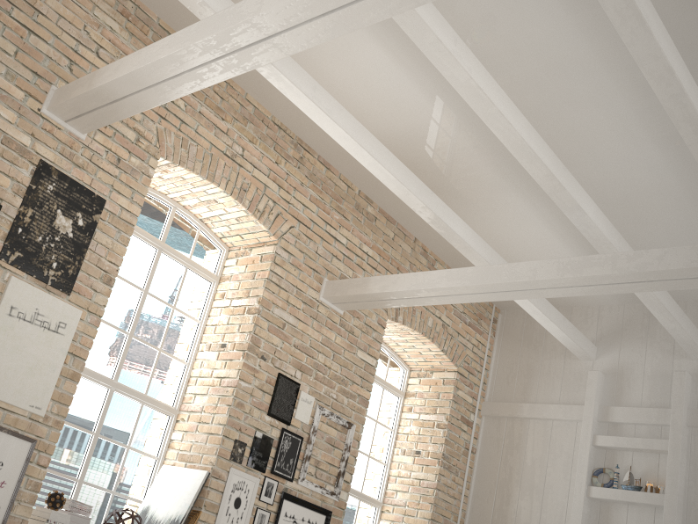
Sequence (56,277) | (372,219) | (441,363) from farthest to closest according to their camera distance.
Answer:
(441,363) → (372,219) → (56,277)

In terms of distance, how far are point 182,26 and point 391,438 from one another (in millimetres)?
5285

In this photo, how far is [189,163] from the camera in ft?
20.7

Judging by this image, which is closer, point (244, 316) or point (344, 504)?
point (244, 316)

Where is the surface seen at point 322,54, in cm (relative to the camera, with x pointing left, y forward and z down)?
(22, 623, -164)

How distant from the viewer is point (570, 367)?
9.17 metres

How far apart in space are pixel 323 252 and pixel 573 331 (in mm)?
2979

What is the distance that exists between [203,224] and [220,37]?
3193 mm

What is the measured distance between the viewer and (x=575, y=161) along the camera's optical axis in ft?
22.5

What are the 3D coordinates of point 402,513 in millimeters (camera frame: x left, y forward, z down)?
(-581, 8735, 2788)

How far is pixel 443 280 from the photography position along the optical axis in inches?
261

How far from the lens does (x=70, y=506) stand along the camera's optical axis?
18.0 ft

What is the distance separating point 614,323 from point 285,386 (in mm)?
4164

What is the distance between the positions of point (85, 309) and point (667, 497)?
18.9ft

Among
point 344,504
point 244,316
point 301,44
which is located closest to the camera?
point 301,44

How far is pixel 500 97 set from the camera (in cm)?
535

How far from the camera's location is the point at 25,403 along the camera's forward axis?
4.97 metres

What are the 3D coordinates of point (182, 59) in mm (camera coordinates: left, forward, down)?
(960, 4466, -1169)

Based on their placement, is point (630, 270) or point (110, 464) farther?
point (110, 464)

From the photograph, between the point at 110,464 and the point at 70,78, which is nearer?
the point at 70,78

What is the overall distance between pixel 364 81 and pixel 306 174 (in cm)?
129

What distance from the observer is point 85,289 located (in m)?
5.44

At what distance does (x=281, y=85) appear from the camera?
18.2ft
